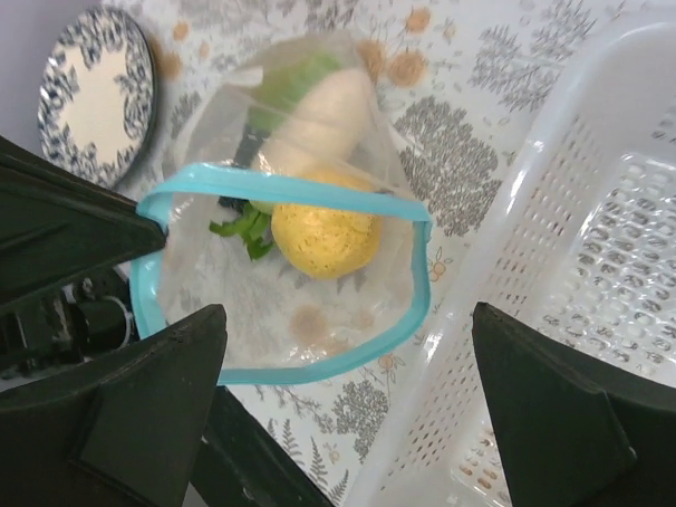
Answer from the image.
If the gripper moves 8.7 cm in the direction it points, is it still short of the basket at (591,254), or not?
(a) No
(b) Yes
b
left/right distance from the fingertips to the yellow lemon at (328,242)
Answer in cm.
1.4 cm to the left
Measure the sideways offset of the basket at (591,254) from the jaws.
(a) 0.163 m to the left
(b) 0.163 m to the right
b
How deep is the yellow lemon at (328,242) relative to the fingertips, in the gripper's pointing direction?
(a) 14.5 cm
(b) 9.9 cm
b
